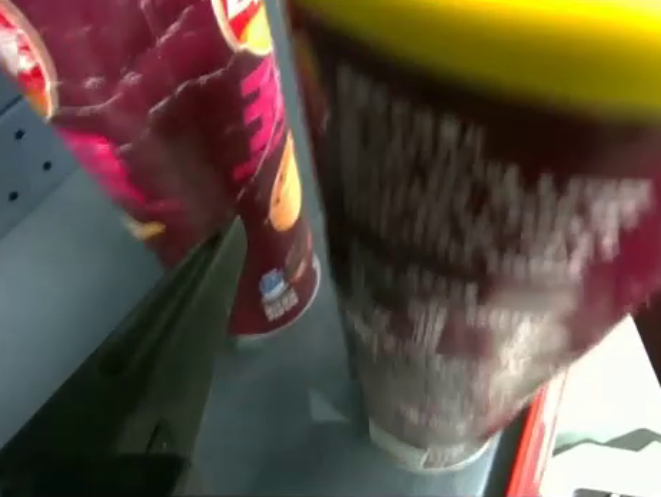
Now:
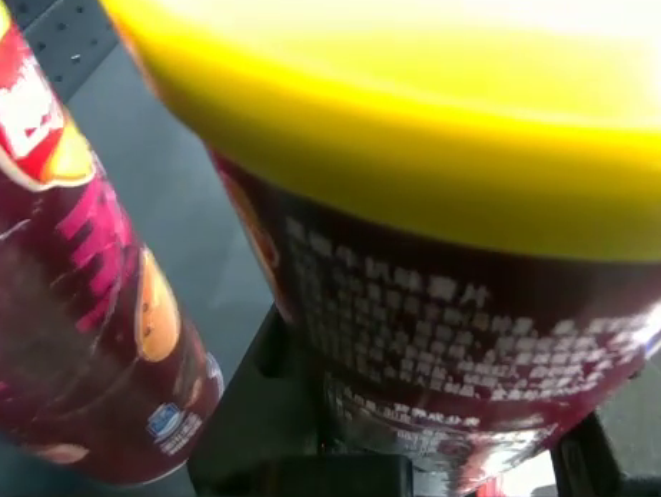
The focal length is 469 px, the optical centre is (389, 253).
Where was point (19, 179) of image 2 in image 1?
[226, 35]
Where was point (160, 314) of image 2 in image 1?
[290, 191]
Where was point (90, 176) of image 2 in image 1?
[268, 50]
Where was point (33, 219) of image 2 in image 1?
[226, 72]
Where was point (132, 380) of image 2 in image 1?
[258, 239]
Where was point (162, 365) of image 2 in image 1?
[281, 236]
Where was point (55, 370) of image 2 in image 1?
[210, 205]
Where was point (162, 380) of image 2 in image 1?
[278, 249]
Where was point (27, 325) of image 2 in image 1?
[203, 159]
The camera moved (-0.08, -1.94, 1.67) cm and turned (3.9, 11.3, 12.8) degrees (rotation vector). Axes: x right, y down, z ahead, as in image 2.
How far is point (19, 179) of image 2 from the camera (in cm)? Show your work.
In image 1: (226, 35)
Lens distortion: small
Without the rotation = (226, 35) rotated by (-3.9, -11.3, -12.8) degrees = (74, 107)
Parallax in y = 107 - 179 = -72 px
Pixels from centre = 107 - 253 = -146 px
Depth = (focal length · move down - pixels from centre · move ahead) / parallax = (469 · (-1.94) - (-146) · 1.67) / (-72) = (-909.86 - (-243.82)) / (-72) = -666.04 / (-72) = 9.3 cm
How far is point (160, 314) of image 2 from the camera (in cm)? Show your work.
In image 1: (290, 191)
Lens distortion: small
Without the rotation = (290, 191) rotated by (-3.9, -11.3, -12.8) degrees = (181, 256)
Parallax in y = 256 - 314 = -58 px
Pixels from centre = 256 - 253 = 3 px
Depth = (focal length · move down - pixels from centre · move ahead) / parallax = (469 · (-1.94) - 3 · 1.67) / (-58) = (-909.86 - 5.01) / (-58) = -914.87 / (-58) = 15.8 cm
